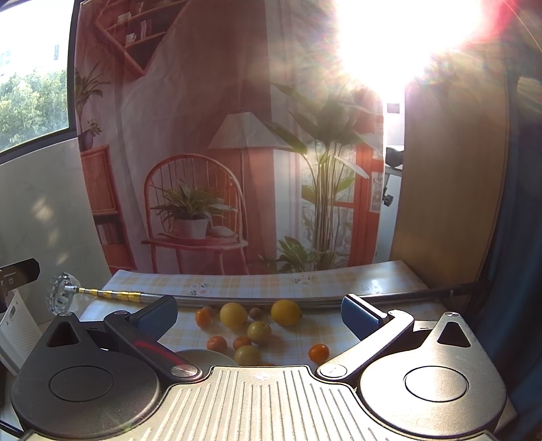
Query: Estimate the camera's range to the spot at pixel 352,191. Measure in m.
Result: The depth is 0.84 metres.
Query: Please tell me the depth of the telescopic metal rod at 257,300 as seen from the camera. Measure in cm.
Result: About 57 centimetres from the camera.
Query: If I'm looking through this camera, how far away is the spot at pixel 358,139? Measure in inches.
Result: 30 inches, roughly.
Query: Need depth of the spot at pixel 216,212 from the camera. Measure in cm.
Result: About 95 centimetres.
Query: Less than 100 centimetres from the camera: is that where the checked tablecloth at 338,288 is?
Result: Yes.
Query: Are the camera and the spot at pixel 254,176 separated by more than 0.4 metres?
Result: Yes.
